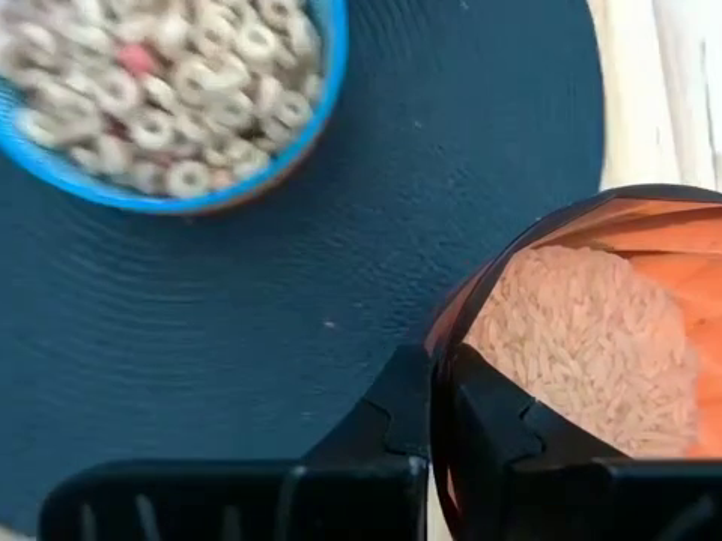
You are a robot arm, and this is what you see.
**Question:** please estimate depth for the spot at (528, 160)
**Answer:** 0.225 meters

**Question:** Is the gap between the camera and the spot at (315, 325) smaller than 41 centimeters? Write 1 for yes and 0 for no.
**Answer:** 1

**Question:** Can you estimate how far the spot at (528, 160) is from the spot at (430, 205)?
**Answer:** 0.052 meters

